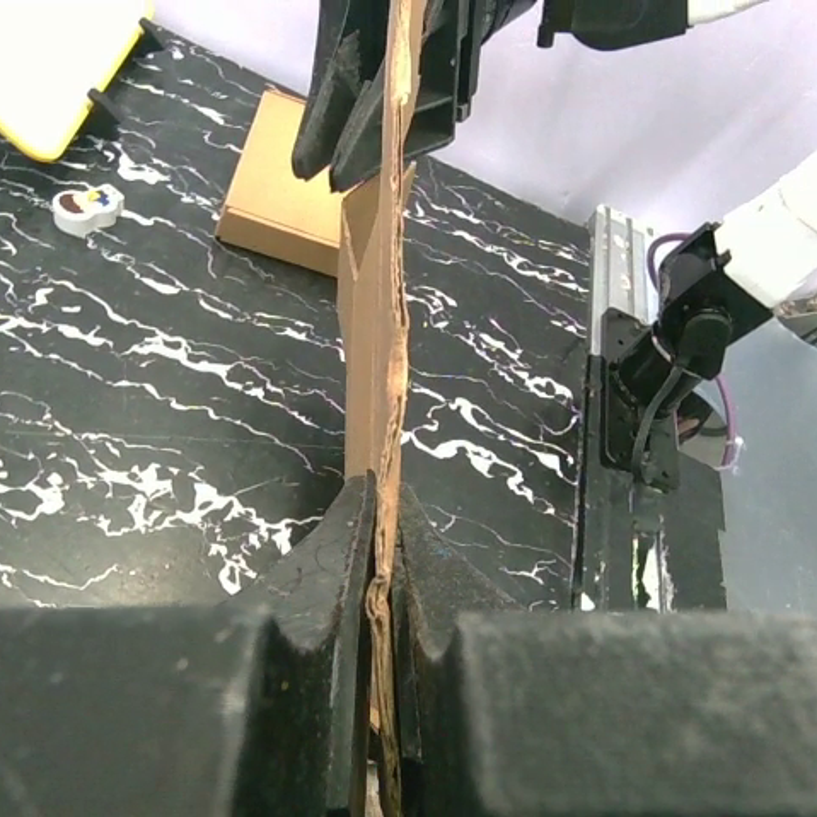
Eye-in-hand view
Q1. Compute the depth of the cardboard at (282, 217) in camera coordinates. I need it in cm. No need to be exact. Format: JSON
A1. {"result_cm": 52}

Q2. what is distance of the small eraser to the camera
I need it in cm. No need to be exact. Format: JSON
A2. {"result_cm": 47}

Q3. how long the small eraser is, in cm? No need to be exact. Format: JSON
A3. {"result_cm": 5}

